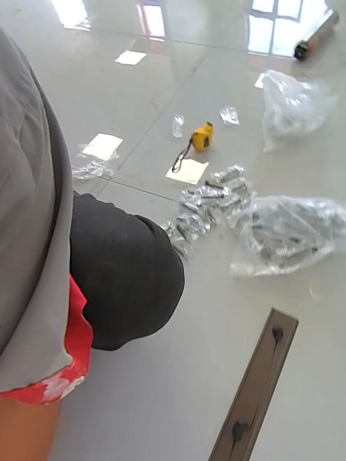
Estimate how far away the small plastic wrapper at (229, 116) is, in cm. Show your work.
Edges: (220, 116), (237, 116)
Actual size ≈ 5.9 cm
Size in pixels = 237 - 220 = 17 px
Focal length ≈ 270 px
Depth = focal length · actual size / size in pixels = 270 · 5.9 / 17 = 93.7 cm
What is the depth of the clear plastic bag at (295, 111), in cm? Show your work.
Edges: (269, 70), (269, 151)
Actual size ≈ 24.3 cm
Size in pixels = 151 - 70 = 81 px
Depth = focal length · actual size / size in pixels = 270 · 24.3 / 81 = 81.0 cm
